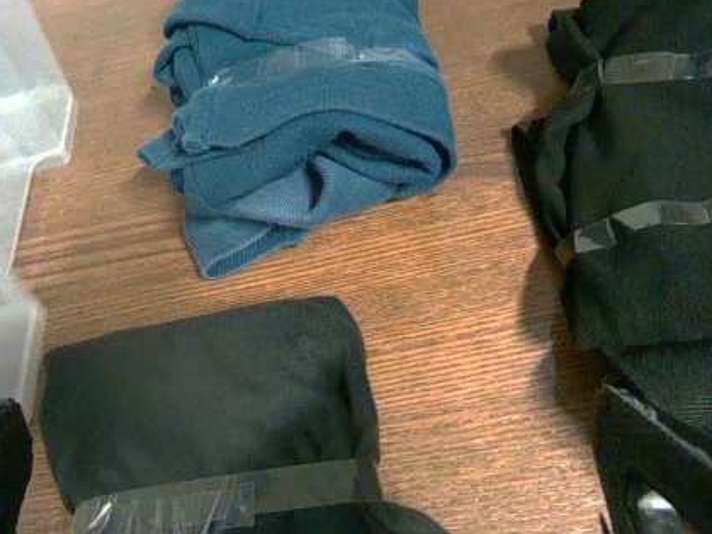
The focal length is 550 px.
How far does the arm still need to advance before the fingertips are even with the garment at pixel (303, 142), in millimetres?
approx. 146 mm
